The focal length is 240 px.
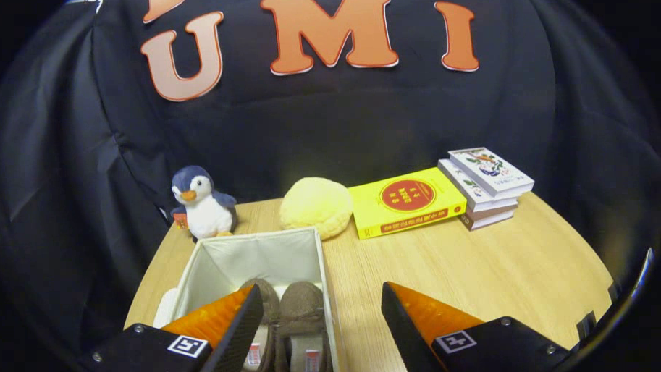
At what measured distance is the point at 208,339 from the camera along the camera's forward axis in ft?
0.238

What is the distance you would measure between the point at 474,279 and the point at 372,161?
504 millimetres

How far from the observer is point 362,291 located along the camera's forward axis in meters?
0.390

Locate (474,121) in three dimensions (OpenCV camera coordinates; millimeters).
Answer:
(515, -264, 708)

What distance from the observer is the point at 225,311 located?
100mm

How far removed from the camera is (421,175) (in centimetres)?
61.4

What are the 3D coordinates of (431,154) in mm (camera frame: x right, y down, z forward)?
(343, -124, 753)

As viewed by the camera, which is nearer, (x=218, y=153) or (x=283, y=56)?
(x=283, y=56)

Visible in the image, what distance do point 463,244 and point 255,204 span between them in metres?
0.592

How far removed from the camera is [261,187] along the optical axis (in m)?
0.786

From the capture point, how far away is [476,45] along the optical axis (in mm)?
550

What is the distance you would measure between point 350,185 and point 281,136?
290 mm

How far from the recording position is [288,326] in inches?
12.07

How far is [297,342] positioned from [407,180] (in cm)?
50.4

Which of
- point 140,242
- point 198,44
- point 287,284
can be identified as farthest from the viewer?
point 140,242

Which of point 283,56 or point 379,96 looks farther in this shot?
point 379,96

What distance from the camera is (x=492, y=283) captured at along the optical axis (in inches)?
13.53

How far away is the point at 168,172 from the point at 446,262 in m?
0.959

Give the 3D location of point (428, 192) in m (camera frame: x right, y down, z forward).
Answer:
(0.240, 0.016, 0.548)

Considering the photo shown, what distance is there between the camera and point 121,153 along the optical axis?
2.067 feet

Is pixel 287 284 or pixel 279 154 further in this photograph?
pixel 279 154

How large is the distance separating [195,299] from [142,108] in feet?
2.484

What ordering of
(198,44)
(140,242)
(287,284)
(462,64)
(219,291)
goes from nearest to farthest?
(219,291) < (287,284) < (198,44) < (462,64) < (140,242)
